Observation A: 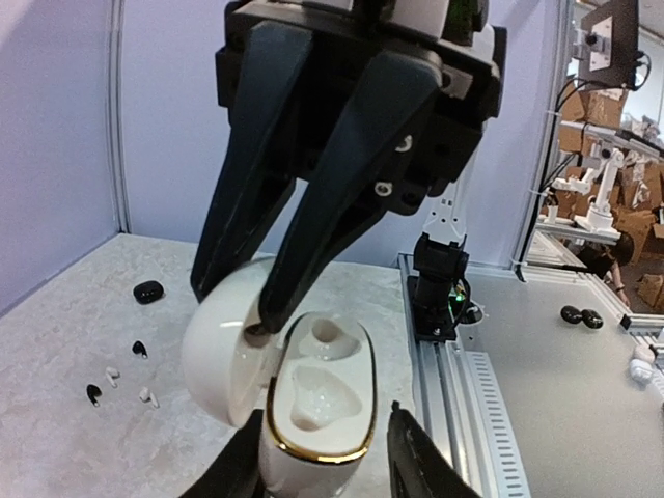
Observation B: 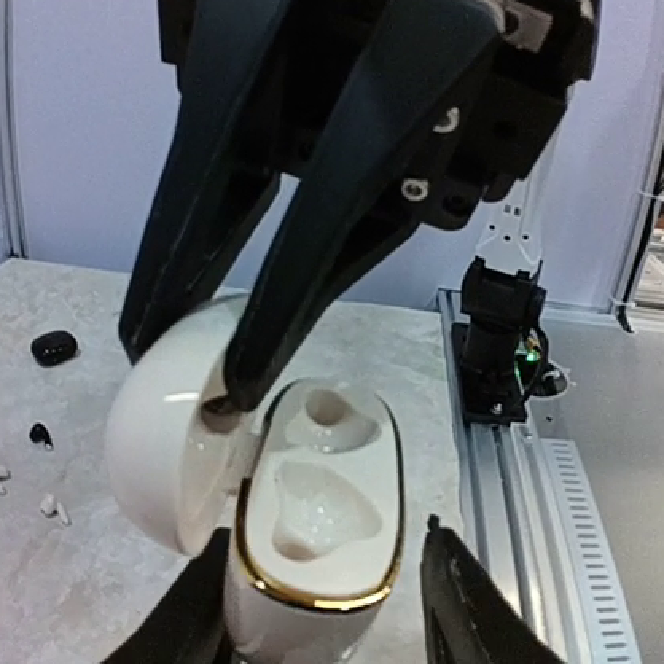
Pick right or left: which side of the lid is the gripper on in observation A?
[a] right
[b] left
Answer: a
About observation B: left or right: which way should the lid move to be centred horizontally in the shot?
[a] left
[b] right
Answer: b
